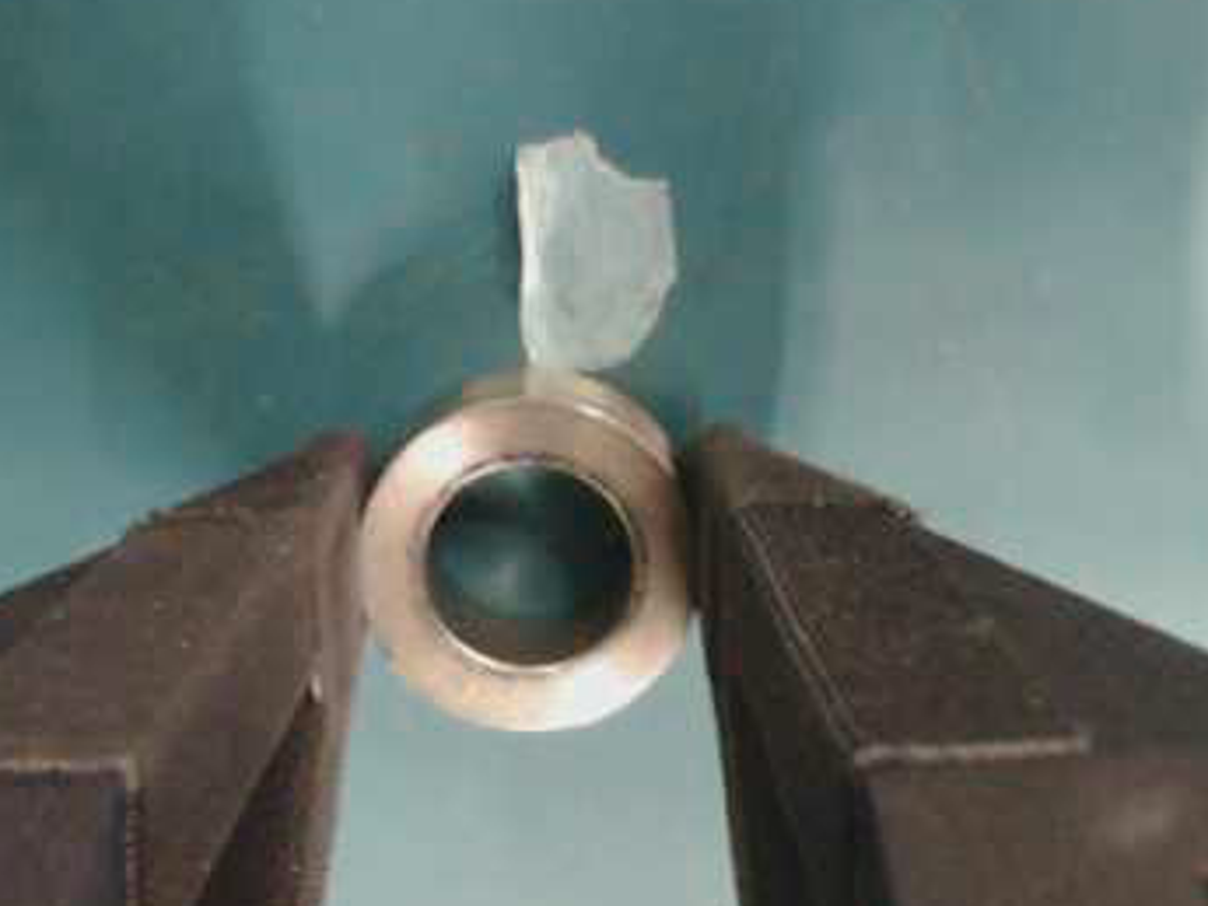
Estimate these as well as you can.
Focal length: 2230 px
Prompt: Measure the width of the small pale blue scrap from the image. Roughly is fine.
Response: Probably around 0.01 m.

Prompt: Give the depth of the washer relative to the camera. Roughly is fine.
Response: Roughly 0.18 m from the viewpoint.

